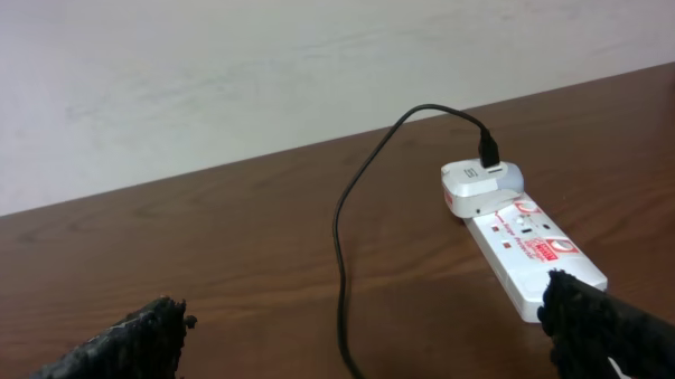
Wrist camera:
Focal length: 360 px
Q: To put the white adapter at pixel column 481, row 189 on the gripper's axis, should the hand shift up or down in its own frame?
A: It's down in the gripper's frame.
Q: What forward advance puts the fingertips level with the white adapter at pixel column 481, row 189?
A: 22.6 centimeters along the approach axis.
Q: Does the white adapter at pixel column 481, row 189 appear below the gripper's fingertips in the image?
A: No.
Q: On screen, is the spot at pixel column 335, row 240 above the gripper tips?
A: Yes.
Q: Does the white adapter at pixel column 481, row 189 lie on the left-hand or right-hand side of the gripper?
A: Right, that's it.
